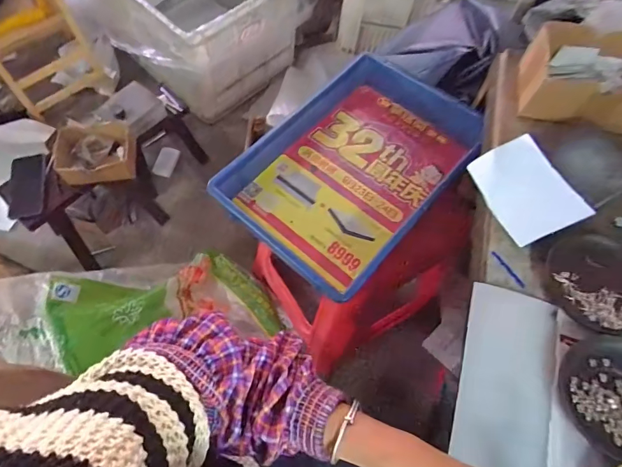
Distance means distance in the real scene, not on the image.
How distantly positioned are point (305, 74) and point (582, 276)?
3.841 ft

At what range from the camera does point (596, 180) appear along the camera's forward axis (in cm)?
51.8

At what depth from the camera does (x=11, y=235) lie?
3.367 feet

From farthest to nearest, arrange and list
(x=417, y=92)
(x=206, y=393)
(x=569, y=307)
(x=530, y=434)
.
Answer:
(x=417, y=92) → (x=569, y=307) → (x=530, y=434) → (x=206, y=393)

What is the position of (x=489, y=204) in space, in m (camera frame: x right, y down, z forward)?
(0.220, -0.036, 0.518)

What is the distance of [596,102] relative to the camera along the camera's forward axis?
1.821 feet

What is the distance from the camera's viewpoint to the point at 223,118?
52.17 inches

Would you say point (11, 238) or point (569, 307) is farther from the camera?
point (11, 238)

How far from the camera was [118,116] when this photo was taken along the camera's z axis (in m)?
0.950

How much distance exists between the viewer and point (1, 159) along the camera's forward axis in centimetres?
108.9

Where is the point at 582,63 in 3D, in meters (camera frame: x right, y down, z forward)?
(0.387, -0.245, 0.609)

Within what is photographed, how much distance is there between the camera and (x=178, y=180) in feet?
3.761

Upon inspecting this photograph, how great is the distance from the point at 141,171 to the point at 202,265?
370 mm

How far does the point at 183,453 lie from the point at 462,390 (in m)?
0.310

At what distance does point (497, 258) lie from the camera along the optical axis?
49.6 cm

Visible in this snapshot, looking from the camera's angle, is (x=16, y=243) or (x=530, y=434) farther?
(x=16, y=243)

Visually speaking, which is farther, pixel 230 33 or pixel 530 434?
pixel 230 33

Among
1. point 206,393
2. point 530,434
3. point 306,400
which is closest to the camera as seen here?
point 206,393

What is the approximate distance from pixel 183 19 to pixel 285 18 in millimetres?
603

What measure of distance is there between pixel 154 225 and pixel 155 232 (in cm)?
2.1

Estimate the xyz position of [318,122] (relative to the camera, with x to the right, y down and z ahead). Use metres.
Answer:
(0.011, -0.212, 0.753)

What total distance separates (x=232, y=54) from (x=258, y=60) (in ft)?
0.416

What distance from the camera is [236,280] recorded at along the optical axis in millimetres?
1033
